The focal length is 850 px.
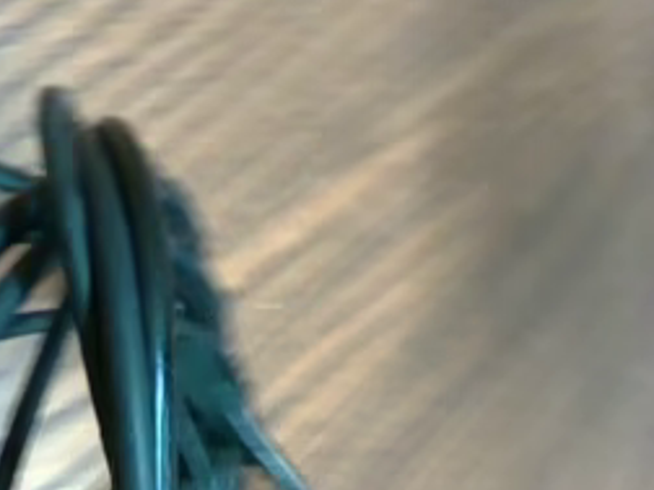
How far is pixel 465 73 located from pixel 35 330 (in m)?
0.173

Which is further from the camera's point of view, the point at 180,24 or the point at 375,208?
the point at 375,208

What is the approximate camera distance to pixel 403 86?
0.259m

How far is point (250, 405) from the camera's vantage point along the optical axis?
0.200 meters

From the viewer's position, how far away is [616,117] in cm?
35.1

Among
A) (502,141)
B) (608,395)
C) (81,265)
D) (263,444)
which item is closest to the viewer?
(81,265)

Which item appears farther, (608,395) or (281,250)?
(608,395)

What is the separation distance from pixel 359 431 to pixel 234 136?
0.280 feet

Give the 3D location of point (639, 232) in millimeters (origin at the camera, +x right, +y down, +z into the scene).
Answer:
(118, -4, 355)

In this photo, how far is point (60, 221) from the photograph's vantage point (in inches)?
3.53

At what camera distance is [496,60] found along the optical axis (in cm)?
29.7

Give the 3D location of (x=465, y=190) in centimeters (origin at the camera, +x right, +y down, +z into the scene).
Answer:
(4.1, -1.7, 27.6)

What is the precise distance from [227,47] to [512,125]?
0.404 ft

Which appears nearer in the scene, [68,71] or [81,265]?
[81,265]

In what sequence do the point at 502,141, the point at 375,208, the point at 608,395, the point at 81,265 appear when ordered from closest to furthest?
the point at 81,265, the point at 375,208, the point at 502,141, the point at 608,395

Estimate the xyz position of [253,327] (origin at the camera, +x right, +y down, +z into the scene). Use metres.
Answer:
(-0.019, 0.020, 0.207)

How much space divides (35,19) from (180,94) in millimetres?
39

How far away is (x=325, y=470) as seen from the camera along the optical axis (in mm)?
219

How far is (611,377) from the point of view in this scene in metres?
0.328

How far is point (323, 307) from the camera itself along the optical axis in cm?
22.5

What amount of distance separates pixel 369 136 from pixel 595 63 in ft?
0.447

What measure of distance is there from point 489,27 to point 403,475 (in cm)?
14.9

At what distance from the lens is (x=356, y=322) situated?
0.233 meters
